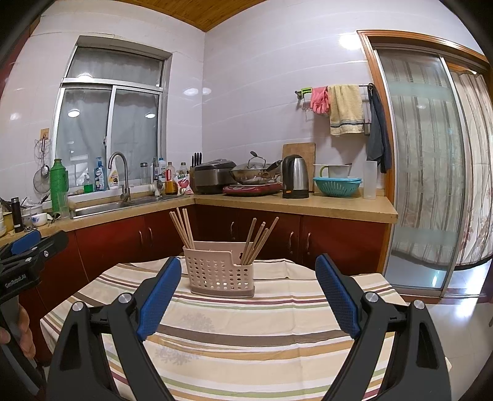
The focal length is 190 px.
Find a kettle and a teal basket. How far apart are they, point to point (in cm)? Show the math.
Kettle: pixel (295, 173), depth ~ 93.4 cm
Teal basket: pixel (331, 187), depth ~ 95.8 cm
Difference in the image plane ~ 22.3 cm
Depth difference = 95.8 - 93.4 = 2.4 cm
Total distance = sqrt(difference in the image plane**2 + depth difference**2) = sqrt(22.3**2 + 2.4**2) = 22.4 cm
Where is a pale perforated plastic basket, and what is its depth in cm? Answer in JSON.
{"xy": [216, 273], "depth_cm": 46.4}
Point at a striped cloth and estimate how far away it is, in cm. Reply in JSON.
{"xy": [278, 344], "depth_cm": 30.4}
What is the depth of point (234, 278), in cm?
46.4
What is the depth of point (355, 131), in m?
0.955
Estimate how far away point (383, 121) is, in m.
0.829
